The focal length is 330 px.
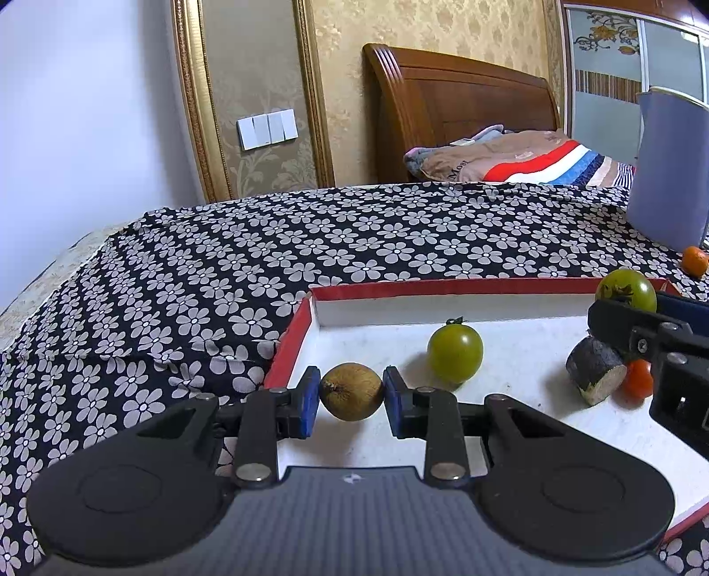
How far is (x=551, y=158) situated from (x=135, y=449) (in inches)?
59.94

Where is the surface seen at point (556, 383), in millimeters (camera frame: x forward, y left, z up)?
(178, -132, -57)

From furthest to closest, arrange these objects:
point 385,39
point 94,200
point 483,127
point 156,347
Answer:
1. point 483,127
2. point 385,39
3. point 94,200
4. point 156,347

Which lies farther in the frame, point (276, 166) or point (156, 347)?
point (276, 166)

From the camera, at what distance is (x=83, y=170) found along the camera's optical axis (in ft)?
1.970

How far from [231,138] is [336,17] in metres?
0.576

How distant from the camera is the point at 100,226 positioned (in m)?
0.686

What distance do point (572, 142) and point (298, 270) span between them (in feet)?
6.147

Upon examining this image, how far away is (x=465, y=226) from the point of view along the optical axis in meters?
0.379

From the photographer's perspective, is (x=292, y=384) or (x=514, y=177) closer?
(x=292, y=384)

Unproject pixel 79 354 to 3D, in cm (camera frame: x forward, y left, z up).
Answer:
(24.6, 27.1, -5.9)

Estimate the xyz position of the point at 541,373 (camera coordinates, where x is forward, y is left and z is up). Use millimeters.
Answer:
(187, -125, -51)

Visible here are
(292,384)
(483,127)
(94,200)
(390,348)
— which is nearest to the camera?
(292,384)

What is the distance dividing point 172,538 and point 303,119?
102.3 centimetres

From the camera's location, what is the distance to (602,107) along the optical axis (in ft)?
6.934

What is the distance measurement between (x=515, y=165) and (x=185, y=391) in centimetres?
110.7

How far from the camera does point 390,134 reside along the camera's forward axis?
3.467ft

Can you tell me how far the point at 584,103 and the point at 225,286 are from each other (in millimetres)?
3629

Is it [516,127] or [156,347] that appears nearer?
[156,347]

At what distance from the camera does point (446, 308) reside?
228mm

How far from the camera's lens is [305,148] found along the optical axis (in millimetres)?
932

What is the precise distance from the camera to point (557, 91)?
1956 millimetres

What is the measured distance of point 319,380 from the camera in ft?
0.488
